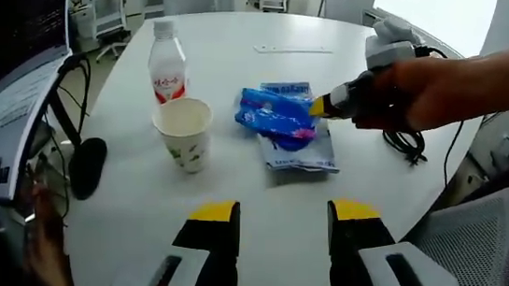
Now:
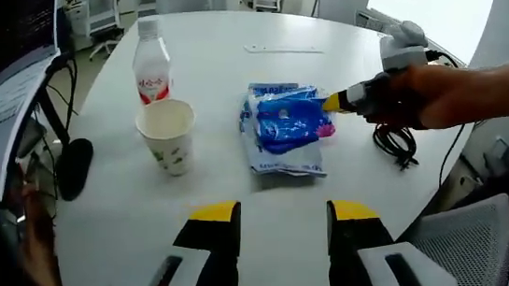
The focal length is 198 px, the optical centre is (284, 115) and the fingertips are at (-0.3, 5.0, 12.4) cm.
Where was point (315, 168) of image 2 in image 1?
[328, 164]
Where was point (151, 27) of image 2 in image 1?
[167, 27]
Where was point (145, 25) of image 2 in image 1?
[161, 25]
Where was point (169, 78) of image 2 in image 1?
[185, 78]
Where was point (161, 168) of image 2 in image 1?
[177, 166]
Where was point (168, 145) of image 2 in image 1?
[186, 142]
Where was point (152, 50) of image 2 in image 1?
[168, 49]
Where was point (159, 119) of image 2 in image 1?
[175, 117]
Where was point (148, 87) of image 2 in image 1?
[164, 86]
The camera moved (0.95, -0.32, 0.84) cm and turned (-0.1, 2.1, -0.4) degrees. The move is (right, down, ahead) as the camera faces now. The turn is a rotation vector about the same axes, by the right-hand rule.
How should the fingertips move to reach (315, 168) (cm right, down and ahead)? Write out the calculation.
Same point in image 1: (328, 164)
Lens distortion: small
With the camera's turn undone = (328, 164) rotated by (0.1, -2.1, 0.4) degrees = (320, 164)
Shift in x = 320 − 315 = 5 px, too small to triangulate
Depth by eye ≈ 26.9 cm
Right of the camera ≈ 4.3 cm
Down from the camera ≈ 7.4 cm
From the fingertips = (right, down, depth) − fingertips = (4.3, 7.4, 26.9) − (-0.3, 5.0, 12.4) = (4.6, 2.4, 14.5) cm
Would the fingertips close on that exact spot? no
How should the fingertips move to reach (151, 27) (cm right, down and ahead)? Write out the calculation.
Same point in image 1: (167, 27)
Lens distortion: too large to triangulate
Depth by eye ≈ 17.0 cm
Right of the camera ≈ -15.1 cm
Down from the camera ≈ -10.0 cm
From the fingertips = (right, down, depth) − fingertips = (-15.1, -10.0, 17.0) − (-0.3, 5.0, 12.4) = (-14.8, -15.0, 4.6) cm
Would the fingertips close on that exact spot? no
